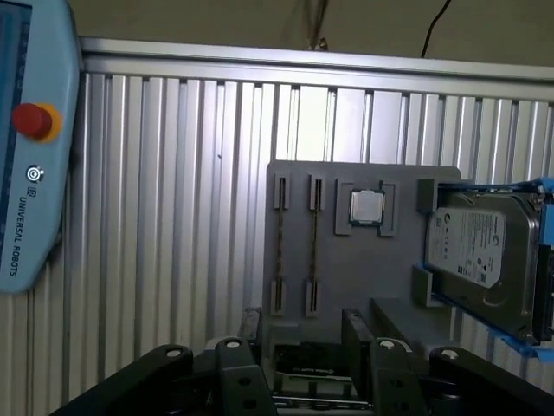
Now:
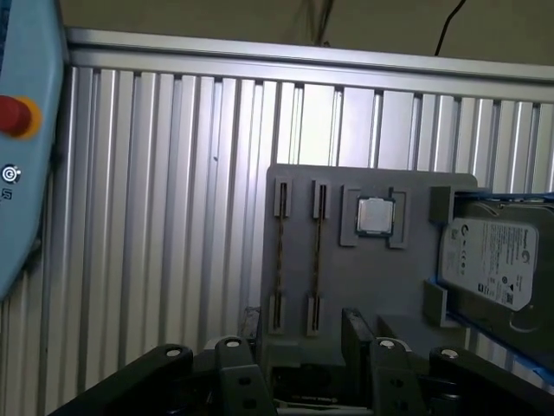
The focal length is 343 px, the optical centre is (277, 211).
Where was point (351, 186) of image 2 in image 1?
[345, 180]
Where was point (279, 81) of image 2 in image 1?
[277, 84]
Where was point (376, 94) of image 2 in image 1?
[366, 94]
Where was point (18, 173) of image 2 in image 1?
[41, 173]
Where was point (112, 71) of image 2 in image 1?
[123, 77]
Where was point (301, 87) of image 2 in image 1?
[297, 89]
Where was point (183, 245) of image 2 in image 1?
[192, 236]
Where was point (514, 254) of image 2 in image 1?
[487, 238]
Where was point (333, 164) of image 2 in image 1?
[328, 159]
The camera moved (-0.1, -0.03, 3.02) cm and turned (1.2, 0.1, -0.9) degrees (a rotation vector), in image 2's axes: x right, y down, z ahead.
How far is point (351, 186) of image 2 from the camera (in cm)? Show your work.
In image 1: (345, 180)
Lens distortion: small
Corrected for the turn = (345, 180) rotated by (-1.2, -0.1, 0.9) degrees = (345, 188)
Disparity in x = 345 − 351 = -6 px, too small to triangulate
Depth ≈ 32.1 cm
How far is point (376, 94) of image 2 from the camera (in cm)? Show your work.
In image 1: (366, 94)
Lens distortion: small
Corrected for the turn = (366, 94) rotated by (-1.2, -0.1, 0.9) degrees = (367, 103)
Disparity in x = 367 − 376 = -9 px, too small to triangulate
Depth ≈ 33.7 cm
